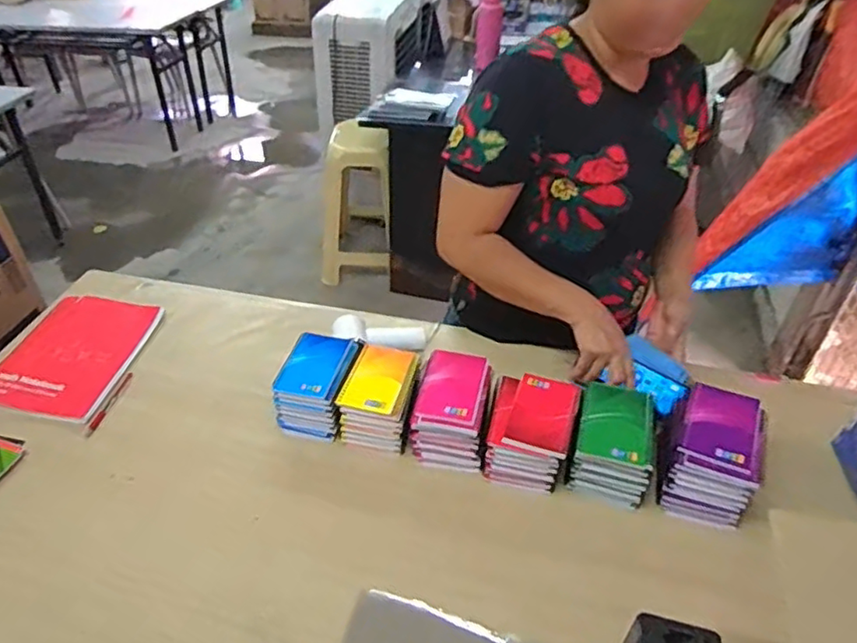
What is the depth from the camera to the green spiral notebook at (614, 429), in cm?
84.6
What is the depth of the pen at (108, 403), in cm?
104.4
